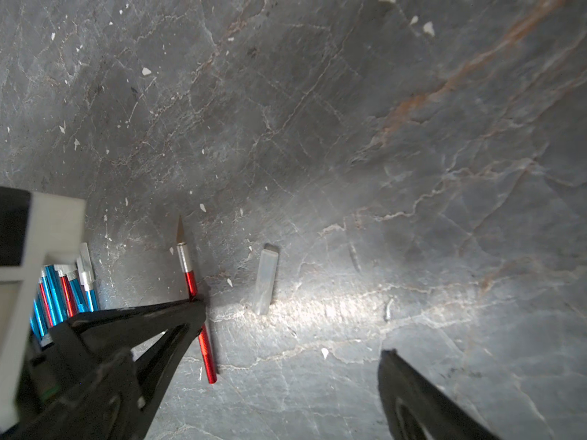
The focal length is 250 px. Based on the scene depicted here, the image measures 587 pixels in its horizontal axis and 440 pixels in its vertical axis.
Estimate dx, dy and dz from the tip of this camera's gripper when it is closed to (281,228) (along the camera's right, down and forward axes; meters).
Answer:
(0.004, -0.045, 0.068)

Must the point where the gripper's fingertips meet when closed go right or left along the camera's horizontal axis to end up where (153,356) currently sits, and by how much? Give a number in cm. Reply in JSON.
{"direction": "left", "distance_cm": 7.2}

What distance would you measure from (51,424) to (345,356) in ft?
0.492

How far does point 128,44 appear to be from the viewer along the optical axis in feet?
0.568

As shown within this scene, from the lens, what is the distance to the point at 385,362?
9.8 centimetres

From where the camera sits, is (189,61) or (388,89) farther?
(189,61)

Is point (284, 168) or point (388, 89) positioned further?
point (284, 168)

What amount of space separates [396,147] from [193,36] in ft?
0.472

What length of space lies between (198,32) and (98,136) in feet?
0.430

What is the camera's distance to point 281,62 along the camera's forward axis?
143 millimetres

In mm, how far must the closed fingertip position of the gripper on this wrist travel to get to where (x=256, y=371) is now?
116

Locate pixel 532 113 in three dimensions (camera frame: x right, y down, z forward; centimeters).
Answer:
(9.9, -4.2, 11.9)

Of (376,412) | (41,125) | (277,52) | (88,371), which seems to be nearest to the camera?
(88,371)

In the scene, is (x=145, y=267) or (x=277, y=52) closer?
(x=277, y=52)

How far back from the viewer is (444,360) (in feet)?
0.488

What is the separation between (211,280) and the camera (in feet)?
0.620

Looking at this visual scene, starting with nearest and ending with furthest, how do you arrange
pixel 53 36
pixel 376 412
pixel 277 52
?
pixel 277 52
pixel 376 412
pixel 53 36

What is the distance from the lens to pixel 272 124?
0.499ft

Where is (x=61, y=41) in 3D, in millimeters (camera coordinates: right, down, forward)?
(-209, -150, 195)

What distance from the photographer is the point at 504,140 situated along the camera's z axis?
0.405 ft

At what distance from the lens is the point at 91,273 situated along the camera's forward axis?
0.777ft

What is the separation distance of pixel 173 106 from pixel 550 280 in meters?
0.231

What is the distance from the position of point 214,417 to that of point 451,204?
245mm

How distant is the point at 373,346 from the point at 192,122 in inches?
7.22

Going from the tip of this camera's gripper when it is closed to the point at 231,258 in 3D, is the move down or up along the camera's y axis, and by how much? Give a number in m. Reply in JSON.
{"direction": "up", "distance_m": 0.024}

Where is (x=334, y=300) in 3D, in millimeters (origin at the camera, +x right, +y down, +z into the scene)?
(24, 47, 161)

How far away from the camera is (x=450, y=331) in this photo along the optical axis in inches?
5.71
